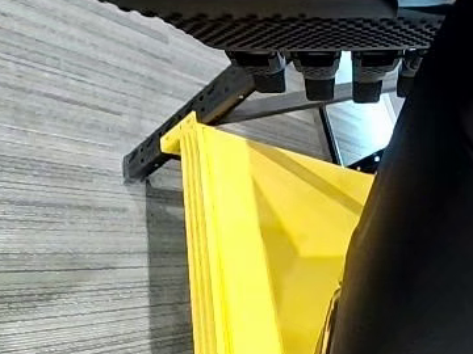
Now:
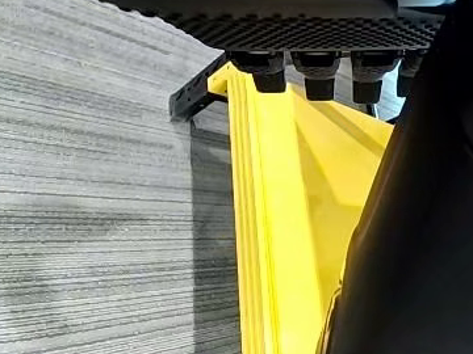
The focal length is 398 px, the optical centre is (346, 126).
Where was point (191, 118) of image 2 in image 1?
[146, 178]
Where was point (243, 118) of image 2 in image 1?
[196, 171]
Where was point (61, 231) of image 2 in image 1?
[3, 311]
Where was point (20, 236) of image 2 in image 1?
out of view
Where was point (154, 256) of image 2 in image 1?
[106, 329]
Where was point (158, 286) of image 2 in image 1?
out of view
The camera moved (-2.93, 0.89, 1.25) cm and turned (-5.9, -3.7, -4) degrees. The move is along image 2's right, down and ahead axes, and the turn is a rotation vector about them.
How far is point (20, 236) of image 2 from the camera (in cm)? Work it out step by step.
Same point in image 1: out of view, so can't triangulate
Depth by eye ≈ 47.5 cm
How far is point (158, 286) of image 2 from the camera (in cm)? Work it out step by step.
Same point in image 1: out of view, so can't triangulate
Depth by eye ≈ 57.4 cm
